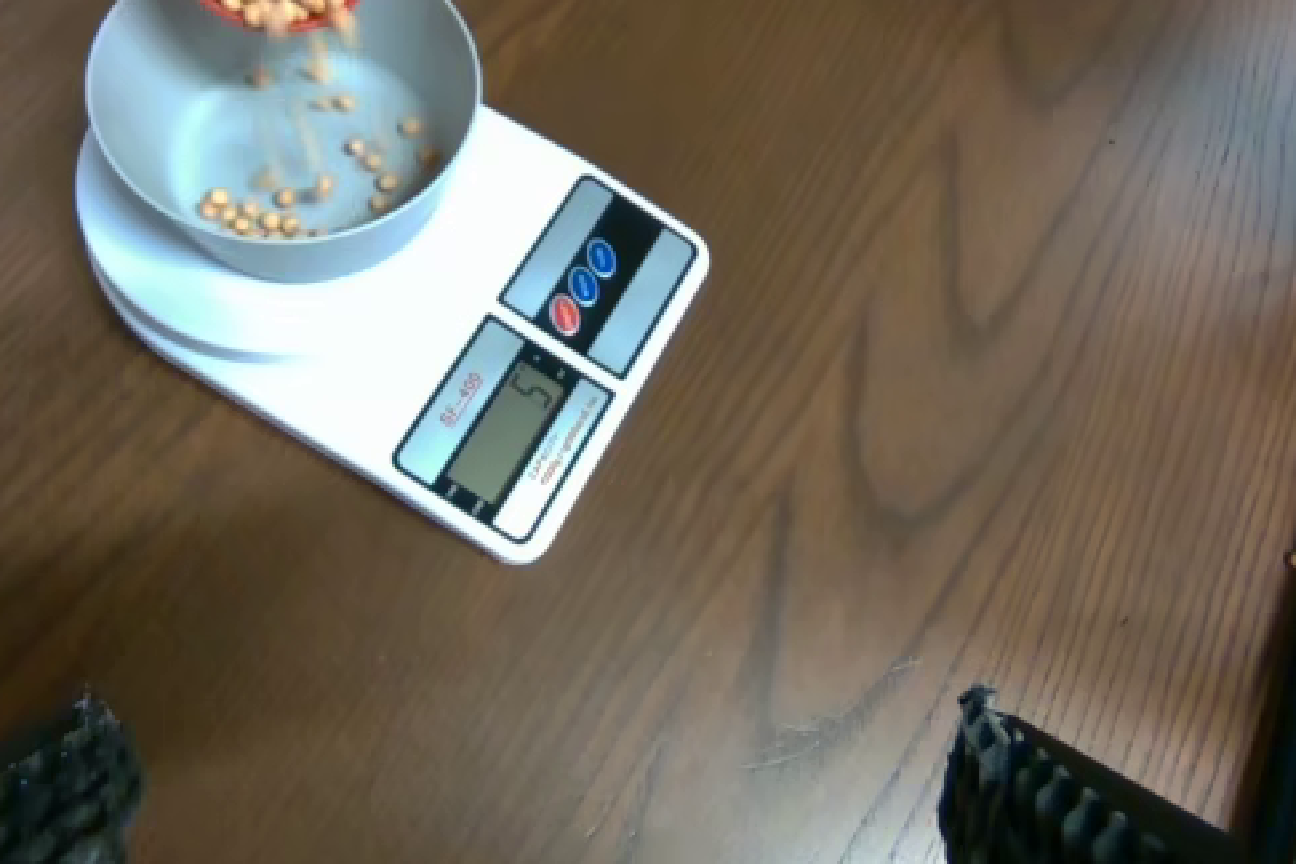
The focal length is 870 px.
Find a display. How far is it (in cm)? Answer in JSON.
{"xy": [508, 428], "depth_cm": 31.0}
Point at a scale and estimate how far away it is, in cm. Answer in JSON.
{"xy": [449, 364], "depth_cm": 31.1}
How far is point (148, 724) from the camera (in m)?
0.28
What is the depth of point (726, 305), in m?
0.36
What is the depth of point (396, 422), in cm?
30.2
